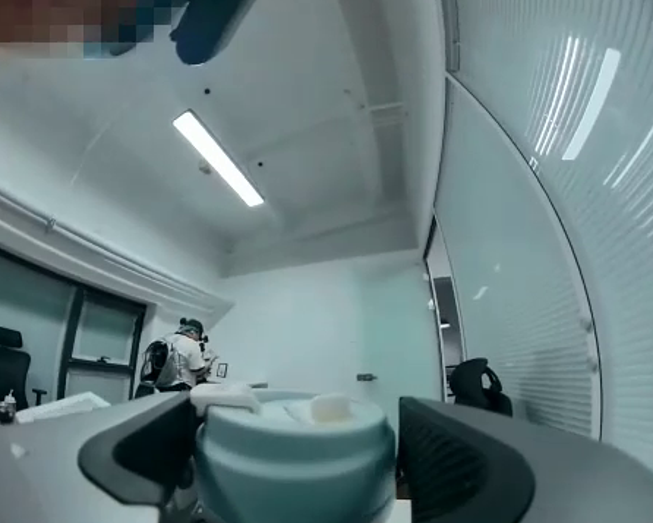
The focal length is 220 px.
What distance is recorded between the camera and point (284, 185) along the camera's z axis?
3002 mm

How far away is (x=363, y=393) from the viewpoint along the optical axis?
2.16 m

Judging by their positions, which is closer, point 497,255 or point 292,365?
point 497,255

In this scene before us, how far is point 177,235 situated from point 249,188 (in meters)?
1.50

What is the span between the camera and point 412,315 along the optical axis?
2399mm

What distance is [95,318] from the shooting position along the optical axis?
1.72m

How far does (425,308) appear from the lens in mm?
2390

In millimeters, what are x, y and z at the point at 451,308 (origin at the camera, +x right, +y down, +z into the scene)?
(1397, 485, 2297)

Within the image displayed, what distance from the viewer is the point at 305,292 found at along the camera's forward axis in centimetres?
292.9

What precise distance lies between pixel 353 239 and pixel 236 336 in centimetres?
219.0

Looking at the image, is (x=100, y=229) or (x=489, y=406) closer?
(x=489, y=406)

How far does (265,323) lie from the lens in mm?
2895

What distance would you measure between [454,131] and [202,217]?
343.0 cm

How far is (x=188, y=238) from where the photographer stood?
295.5 centimetres

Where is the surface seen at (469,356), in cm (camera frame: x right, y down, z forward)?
(94.2, 58.3, 125.0)

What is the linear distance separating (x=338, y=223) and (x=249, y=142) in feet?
5.31

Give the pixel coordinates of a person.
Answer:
(173, 355)

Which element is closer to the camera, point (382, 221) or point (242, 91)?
point (242, 91)
